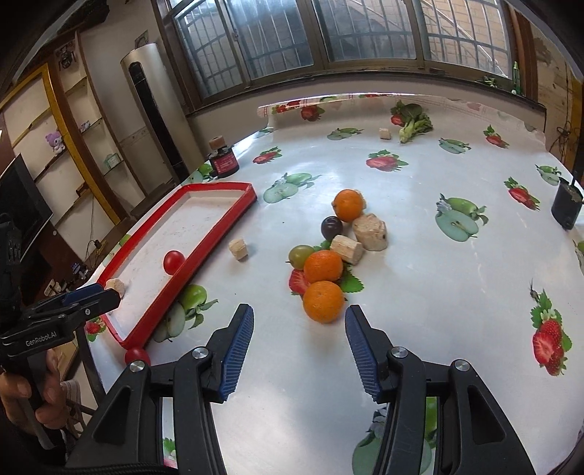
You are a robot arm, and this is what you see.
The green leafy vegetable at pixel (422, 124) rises 3.2 cm from the table.
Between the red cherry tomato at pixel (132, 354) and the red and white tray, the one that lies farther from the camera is the red and white tray.
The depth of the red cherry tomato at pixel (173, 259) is 26.5 cm.
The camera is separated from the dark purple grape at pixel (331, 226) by 23.9 cm.
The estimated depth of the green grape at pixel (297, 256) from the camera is 22.4 cm.
